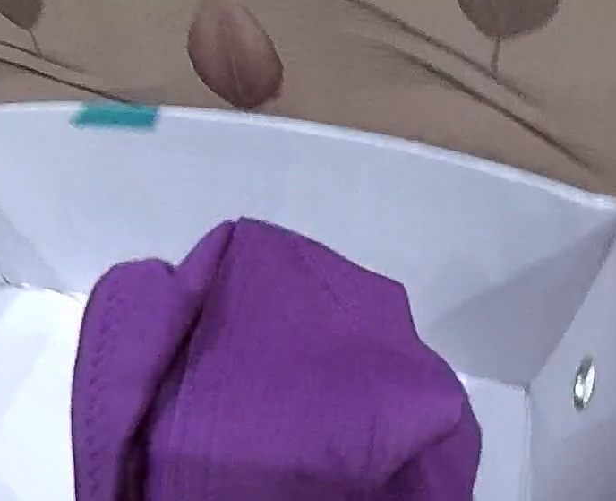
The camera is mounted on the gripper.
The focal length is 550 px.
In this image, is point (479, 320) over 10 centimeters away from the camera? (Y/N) Y
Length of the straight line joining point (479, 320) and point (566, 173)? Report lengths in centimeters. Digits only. 16.1
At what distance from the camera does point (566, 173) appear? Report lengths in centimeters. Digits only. 32.1
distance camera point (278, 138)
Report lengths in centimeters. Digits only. 18.5
